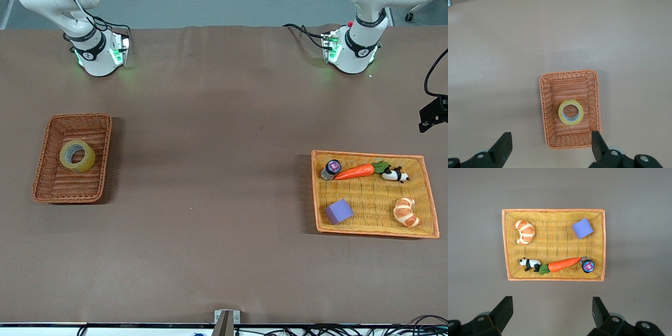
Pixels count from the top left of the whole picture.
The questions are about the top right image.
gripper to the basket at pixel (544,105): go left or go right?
Left.
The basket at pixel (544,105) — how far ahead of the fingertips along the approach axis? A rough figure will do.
About 0.41m.
